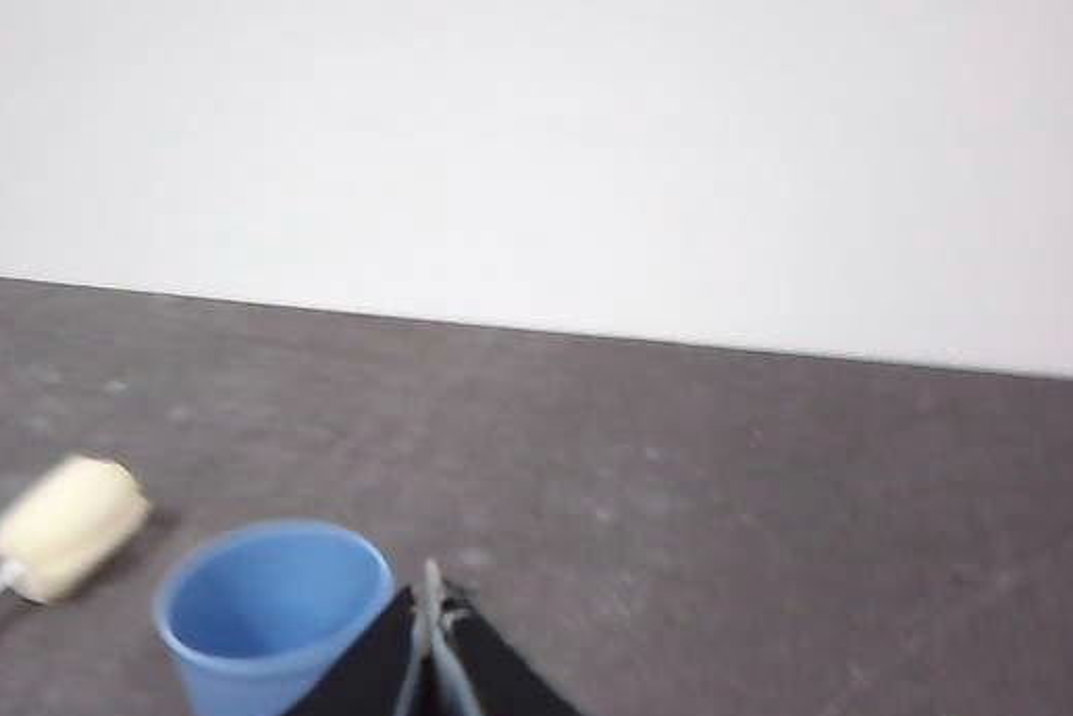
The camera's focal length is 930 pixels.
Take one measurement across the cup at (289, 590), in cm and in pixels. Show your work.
True size ≈ 7.7 cm
Opposite edges: (179, 678), (360, 535)
Size in the image = sqrt((360 - 179)^2 + (678 - 535)^2) = 231 px
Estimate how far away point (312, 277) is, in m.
0.84
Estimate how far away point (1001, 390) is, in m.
0.66
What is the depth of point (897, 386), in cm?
67.7
